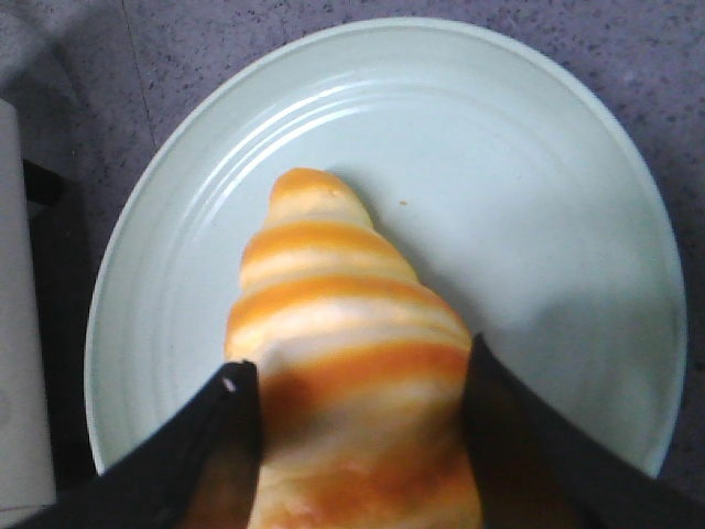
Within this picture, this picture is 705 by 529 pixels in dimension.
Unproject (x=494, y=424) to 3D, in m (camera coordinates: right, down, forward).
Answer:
(0.025, 0.030, 0.095)

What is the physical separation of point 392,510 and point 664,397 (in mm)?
67

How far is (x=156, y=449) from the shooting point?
0.081 meters

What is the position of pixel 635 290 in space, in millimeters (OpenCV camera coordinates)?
(72, 10, 138)

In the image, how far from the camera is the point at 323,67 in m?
0.202

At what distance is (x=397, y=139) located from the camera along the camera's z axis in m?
0.195

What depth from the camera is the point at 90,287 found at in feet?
0.838

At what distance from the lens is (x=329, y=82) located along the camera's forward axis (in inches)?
8.00

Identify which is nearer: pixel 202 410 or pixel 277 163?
pixel 202 410

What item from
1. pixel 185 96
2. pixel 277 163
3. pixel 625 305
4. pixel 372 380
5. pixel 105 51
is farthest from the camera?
pixel 105 51

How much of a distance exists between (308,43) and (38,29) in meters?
0.237

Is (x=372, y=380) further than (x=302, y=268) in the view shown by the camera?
No

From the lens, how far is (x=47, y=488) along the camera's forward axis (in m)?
0.189

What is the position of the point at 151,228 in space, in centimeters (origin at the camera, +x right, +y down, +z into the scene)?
(-7.9, -0.9, 21.8)

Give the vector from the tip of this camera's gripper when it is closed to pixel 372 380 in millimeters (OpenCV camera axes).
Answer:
(2, -4, 1)

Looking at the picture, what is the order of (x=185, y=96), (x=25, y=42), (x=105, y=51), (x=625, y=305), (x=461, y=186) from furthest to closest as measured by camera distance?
(x=25, y=42), (x=105, y=51), (x=185, y=96), (x=461, y=186), (x=625, y=305)

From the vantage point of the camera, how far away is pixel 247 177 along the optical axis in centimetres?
21.8

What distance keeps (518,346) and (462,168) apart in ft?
0.201

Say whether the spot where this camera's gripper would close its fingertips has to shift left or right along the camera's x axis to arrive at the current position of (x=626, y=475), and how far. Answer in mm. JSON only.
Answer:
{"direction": "right", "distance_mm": 33}

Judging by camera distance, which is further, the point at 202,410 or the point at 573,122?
the point at 573,122

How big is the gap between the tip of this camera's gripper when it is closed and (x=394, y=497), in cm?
2.0

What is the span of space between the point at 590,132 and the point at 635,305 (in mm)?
48

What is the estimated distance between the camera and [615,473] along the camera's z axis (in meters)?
0.071

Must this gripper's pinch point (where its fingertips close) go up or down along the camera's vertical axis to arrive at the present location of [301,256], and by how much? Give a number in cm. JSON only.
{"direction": "up", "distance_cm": 3.1}

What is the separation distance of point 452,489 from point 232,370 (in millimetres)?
52

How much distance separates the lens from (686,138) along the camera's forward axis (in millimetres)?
163

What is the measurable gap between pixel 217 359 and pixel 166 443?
12.7 cm
